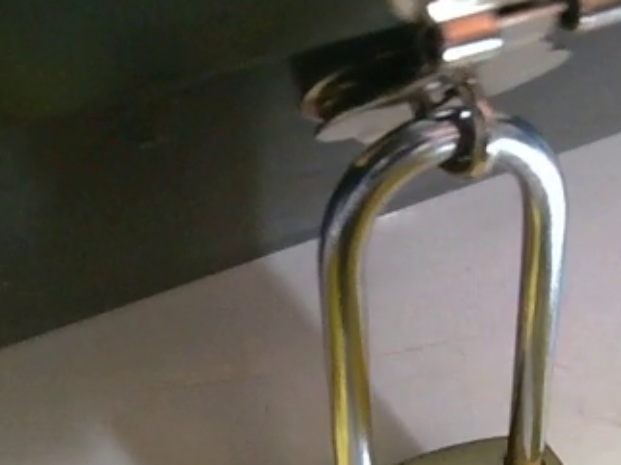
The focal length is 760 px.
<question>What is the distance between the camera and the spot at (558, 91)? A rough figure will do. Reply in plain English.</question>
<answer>Close to 9 centimeters.</answer>
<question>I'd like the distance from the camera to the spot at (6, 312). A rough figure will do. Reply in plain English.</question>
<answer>Roughly 9 centimeters from the viewpoint.</answer>
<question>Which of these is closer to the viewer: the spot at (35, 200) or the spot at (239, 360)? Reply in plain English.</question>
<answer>The spot at (35, 200).</answer>
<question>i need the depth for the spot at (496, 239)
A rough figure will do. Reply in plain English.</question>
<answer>Somewhere near 12 centimeters.</answer>
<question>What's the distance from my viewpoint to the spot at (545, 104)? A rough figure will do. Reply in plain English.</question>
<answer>It's about 10 centimeters away.</answer>
